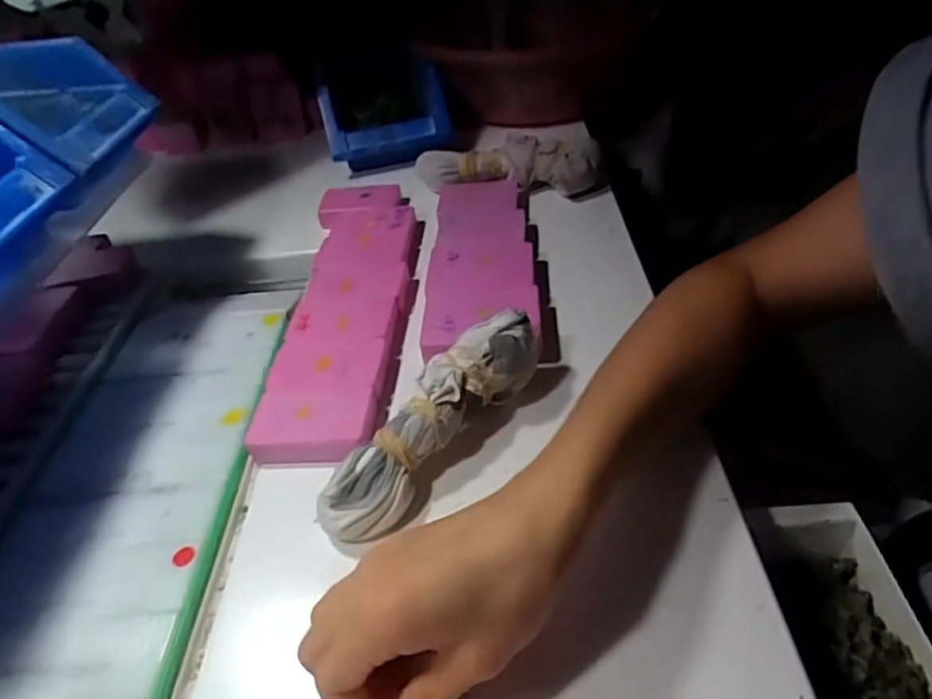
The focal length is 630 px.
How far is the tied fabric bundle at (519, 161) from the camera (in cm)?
56.5
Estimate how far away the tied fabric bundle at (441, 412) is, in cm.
34.5
